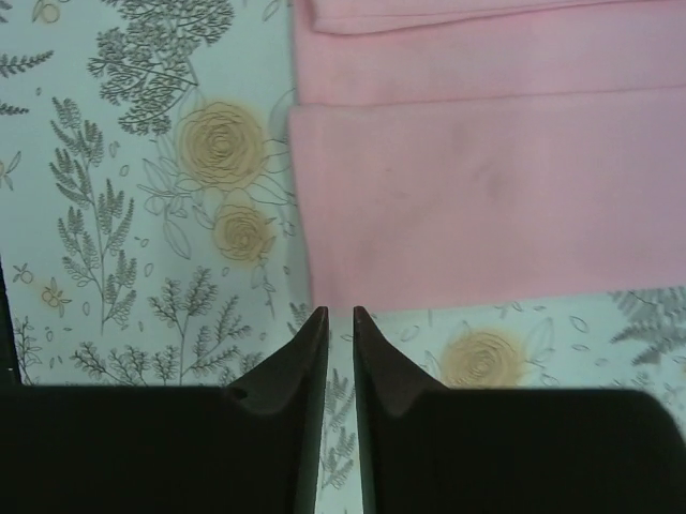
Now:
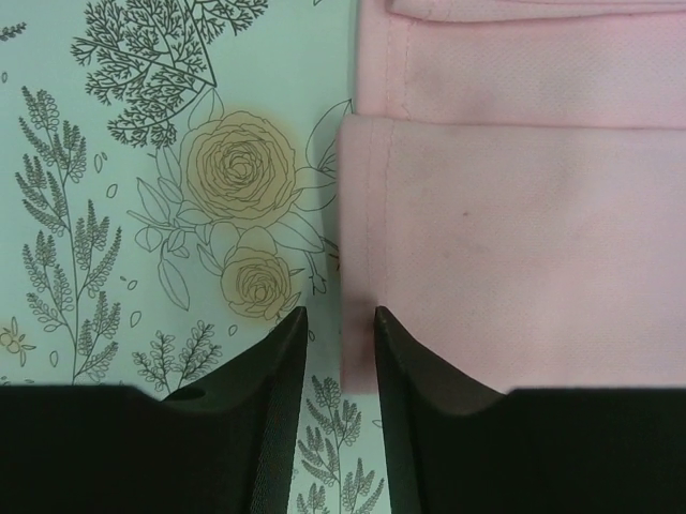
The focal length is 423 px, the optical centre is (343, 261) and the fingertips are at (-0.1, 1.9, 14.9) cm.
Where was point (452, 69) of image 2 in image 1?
[364, 66]
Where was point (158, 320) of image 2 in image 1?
[166, 269]
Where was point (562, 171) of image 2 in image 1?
[453, 132]
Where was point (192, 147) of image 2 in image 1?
[183, 132]
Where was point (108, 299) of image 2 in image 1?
[126, 255]
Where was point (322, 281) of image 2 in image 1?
[290, 226]
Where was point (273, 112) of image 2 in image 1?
[242, 102]
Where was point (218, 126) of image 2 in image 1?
[201, 115]
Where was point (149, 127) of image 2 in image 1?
[150, 120]
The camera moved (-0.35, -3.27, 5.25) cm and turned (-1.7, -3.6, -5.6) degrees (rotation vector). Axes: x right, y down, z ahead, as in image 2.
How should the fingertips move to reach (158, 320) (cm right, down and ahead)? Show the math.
Match in image 1: (166, 269)
Lens distortion: small
Without the rotation = (166, 269) rotated by (1.7, 3.6, 5.6) degrees = (197, 241)
Disparity in y = 241 - 320 = -79 px
Pixels from centre = 241 - 261 = -20 px
Depth = (focal length · move down - pixels from centre · move ahead) / disparity = (423 · (-3.27) - (-20) · 5.25) / (-79) = (-1383.21 - (-105)) / (-79) = -1278.21 / (-79) = 16.2 cm
Right of the camera = (x - centre x) · depth / focal length = (158 - 343) · 16.2 / 423 = -7.1 cm
Down from the camera = (y - centre y) · depth / focal length = (320 - 261) · 16.2 / 423 = 2.3 cm
From the fingertips = (right, down, depth) - fingertips = (-7.1, 2.3, 16.2) - (-0.1, 1.9, 14.9) = (-7.0, 0.4, 1.3) cm
Between the fingers? no
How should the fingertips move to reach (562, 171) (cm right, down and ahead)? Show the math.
Match in image 1: (453, 132)
Lens distortion: small
Without the rotation = (453, 132) rotated by (1.7, 3.6, 5.6) degrees = (496, 129)
Disparity in x = 496 - 562 = -66 px
Pixels from centre = 496 - 343 = 153 px
Depth = (focal length · move right - pixels from centre · move ahead) / disparity = (423 · (-0.35) - 153 · 5.25) / (-66) = (-148.05 - 803.25) / (-66) = -951.3 / (-66) = 14.4 cm
Right of the camera = (x - centre x) · depth / focal length = (562 - 343) · 14.4 / 423 = 7.5 cm
Down from the camera = (y - centre y) · depth / focal length = (171 - 261) · 14.4 / 423 = -3.1 cm
From the fingertips = (right, down, depth) - fingertips = (7.5, -3.1, 14.4) - (-0.1, 1.9, 14.9) = (7.6, -5.0, -0.5) cm
Between the fingers? no
